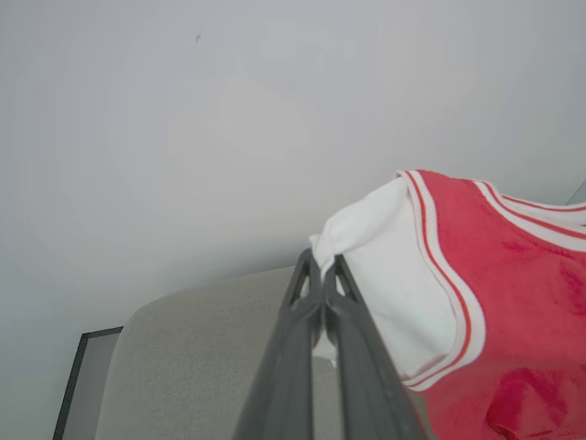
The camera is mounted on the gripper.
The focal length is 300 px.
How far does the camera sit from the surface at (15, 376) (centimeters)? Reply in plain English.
Estimated at 70.1 centimetres.

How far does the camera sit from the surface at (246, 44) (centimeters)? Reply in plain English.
Estimated at 34.2 centimetres.

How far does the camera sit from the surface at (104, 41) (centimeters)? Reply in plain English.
Estimated at 33.2 centimetres.

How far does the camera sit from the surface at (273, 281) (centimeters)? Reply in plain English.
Estimated at 52.0 centimetres.

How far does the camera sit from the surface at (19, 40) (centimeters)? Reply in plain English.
Estimated at 32.5 centimetres.

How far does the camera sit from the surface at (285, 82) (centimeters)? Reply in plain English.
Estimated at 37.7 centimetres.

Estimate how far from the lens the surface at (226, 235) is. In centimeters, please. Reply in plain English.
58.5 centimetres.

